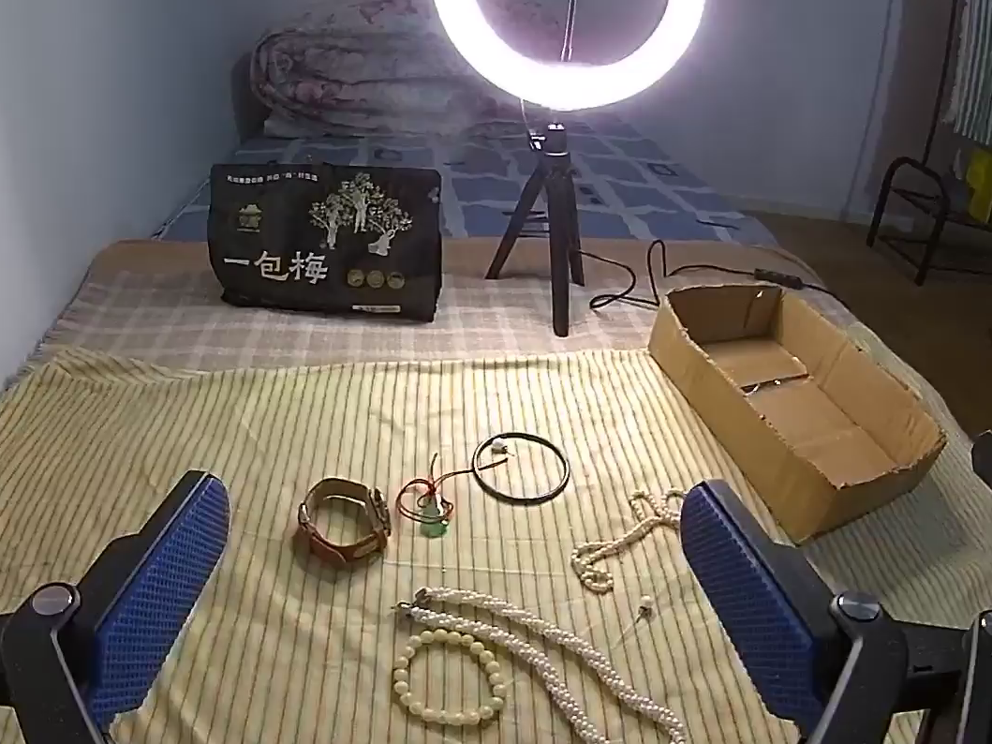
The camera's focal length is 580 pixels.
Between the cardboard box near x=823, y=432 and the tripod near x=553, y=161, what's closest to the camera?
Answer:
The cardboard box is in front.
